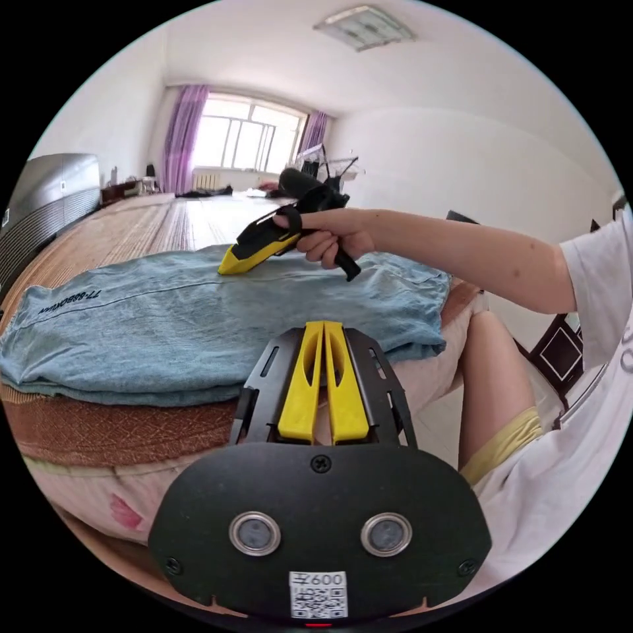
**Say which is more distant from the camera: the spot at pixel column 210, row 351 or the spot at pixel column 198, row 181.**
the spot at pixel column 198, row 181

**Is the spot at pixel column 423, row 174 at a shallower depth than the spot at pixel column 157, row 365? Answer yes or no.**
no

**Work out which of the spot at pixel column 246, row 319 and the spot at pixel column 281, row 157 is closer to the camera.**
the spot at pixel column 246, row 319

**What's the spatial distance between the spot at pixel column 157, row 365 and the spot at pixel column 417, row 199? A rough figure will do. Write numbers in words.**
fifteen feet

